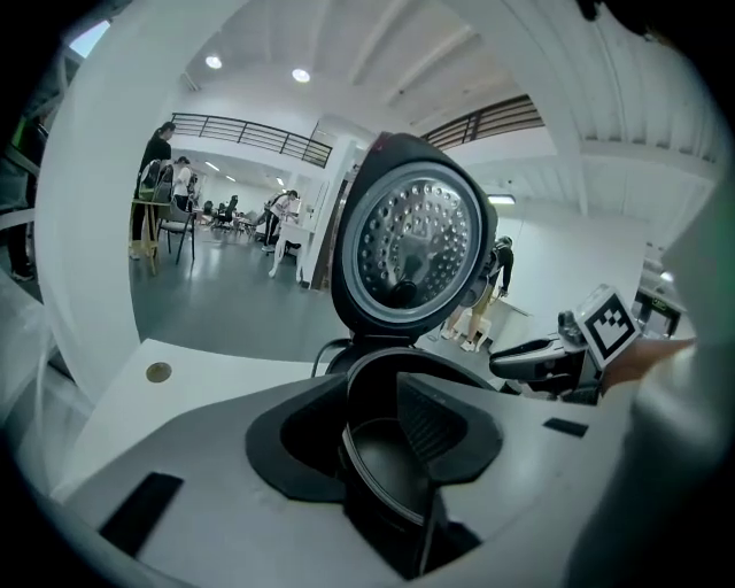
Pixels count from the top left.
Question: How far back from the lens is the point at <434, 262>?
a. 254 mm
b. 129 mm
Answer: a.

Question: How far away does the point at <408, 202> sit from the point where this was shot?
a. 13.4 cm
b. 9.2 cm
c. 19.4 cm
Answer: c.

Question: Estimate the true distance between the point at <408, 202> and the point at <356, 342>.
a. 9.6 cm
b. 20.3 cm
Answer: b.

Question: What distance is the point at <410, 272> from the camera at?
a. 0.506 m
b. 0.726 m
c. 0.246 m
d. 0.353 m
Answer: c.

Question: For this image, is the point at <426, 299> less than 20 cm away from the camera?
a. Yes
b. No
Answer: b.

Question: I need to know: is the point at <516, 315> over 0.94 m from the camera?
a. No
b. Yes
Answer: b.

